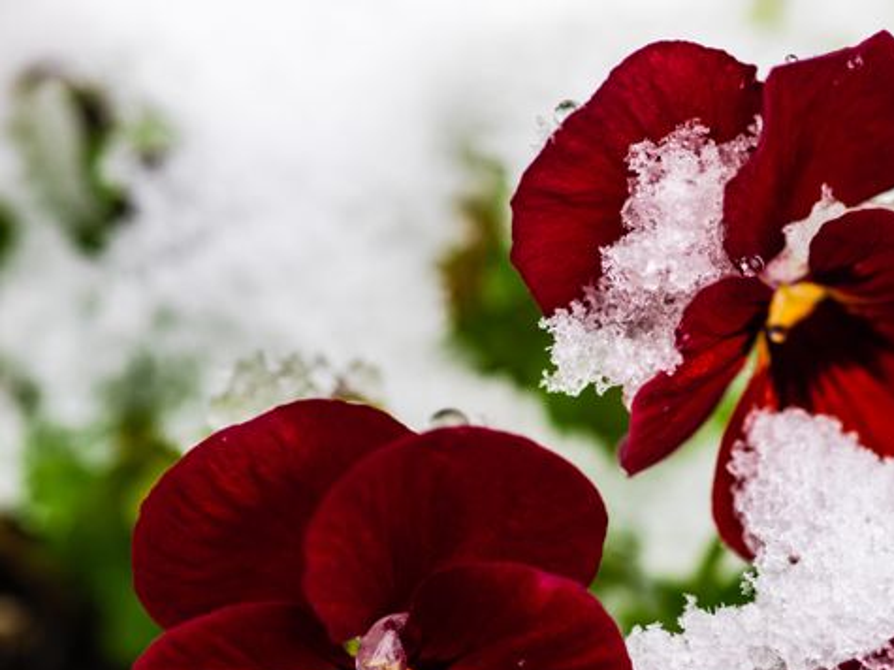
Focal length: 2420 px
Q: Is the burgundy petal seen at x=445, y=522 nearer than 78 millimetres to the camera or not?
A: No.
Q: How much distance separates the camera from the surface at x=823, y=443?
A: Approx. 165 millimetres.
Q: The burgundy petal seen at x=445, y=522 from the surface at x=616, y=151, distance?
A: Approx. 25 millimetres.
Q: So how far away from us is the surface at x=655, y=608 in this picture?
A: Approx. 205 millimetres.
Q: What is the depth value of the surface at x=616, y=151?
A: Approx. 149 millimetres.
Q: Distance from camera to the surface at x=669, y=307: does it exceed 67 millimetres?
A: Yes.
